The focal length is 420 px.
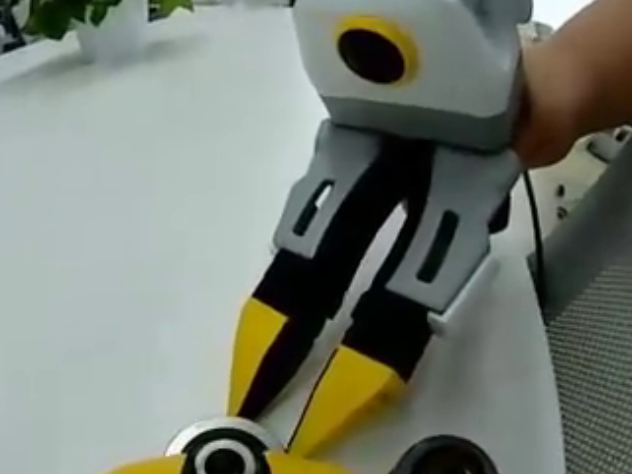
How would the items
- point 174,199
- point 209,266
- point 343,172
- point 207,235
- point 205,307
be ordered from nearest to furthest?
point 343,172 → point 205,307 → point 209,266 → point 207,235 → point 174,199

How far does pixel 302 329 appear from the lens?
15.4 cm

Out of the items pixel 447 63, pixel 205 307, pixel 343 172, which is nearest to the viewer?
pixel 447 63

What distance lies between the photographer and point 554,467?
5.55 inches

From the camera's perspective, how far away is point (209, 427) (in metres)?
0.127

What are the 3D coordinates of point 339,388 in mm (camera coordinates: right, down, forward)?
(9, 48, 127)

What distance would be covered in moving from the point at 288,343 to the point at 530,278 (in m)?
0.180

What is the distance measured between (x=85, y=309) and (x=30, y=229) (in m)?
0.100

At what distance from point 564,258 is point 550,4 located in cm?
517.8

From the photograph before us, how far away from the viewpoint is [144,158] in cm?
32.0

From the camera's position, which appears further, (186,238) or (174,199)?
(174,199)

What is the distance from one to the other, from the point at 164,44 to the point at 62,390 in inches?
32.11

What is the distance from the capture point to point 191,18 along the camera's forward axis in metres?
1.187

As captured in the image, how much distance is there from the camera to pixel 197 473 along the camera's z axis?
0.363 feet

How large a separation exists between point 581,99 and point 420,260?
0.442 feet

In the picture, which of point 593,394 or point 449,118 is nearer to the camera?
point 449,118

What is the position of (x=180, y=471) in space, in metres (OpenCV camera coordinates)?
(-0.033, 0.060, 0.090)

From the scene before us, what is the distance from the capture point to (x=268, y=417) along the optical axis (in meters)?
0.151

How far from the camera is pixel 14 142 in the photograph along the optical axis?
351mm

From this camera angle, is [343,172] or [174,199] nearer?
[343,172]

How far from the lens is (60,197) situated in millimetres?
266

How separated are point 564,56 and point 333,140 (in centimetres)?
13.5

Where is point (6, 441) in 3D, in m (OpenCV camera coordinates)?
(-0.121, 0.082, 0.118)
